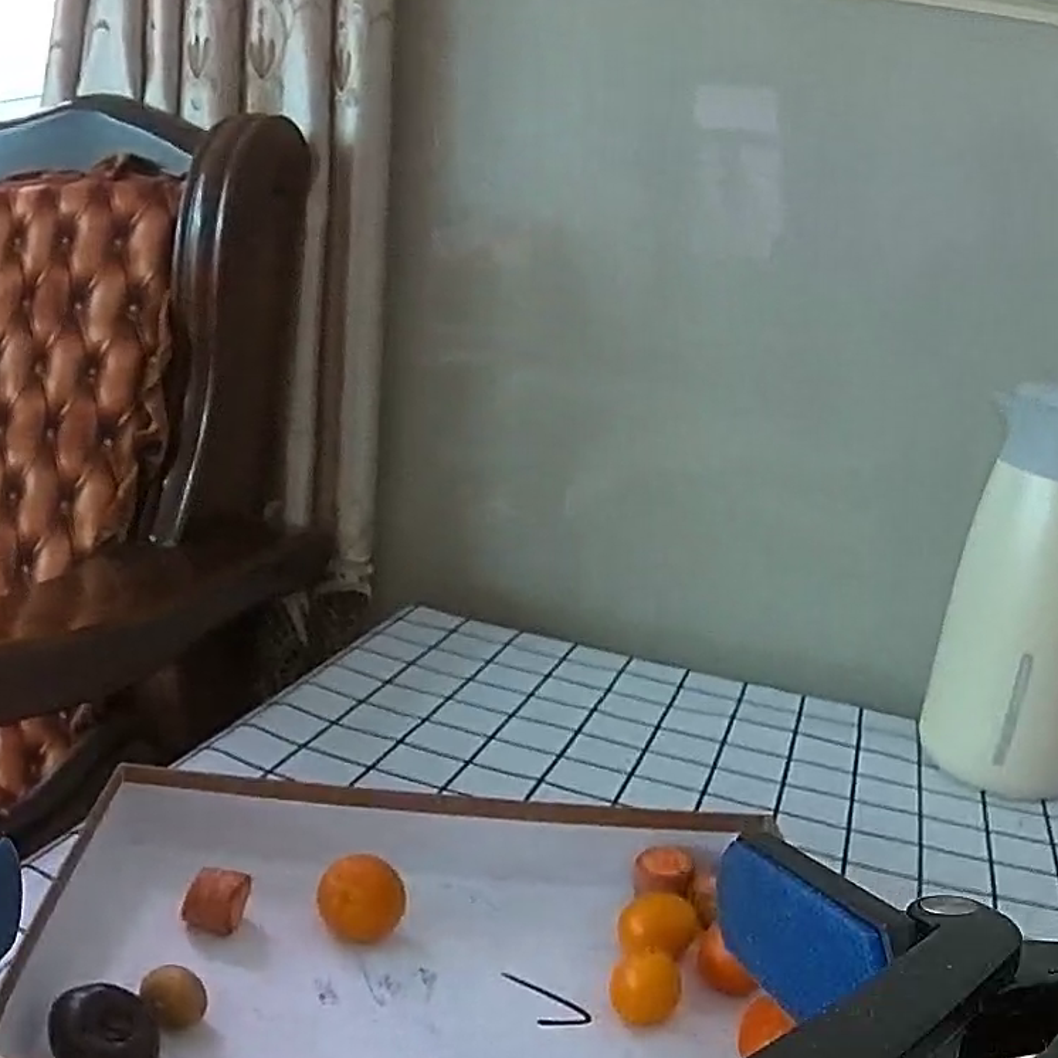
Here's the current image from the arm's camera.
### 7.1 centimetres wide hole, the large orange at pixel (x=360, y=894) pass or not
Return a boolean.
True

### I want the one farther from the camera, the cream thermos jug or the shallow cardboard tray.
The cream thermos jug

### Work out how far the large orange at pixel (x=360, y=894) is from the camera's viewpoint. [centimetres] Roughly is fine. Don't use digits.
Forty-five centimetres

